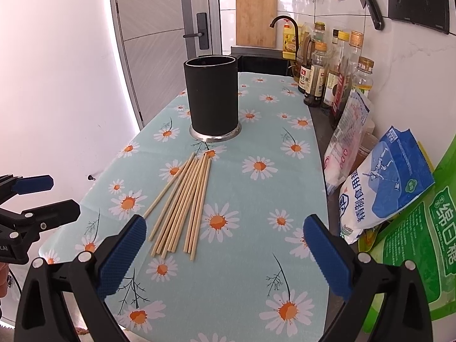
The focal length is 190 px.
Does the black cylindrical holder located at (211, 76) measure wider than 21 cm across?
No.
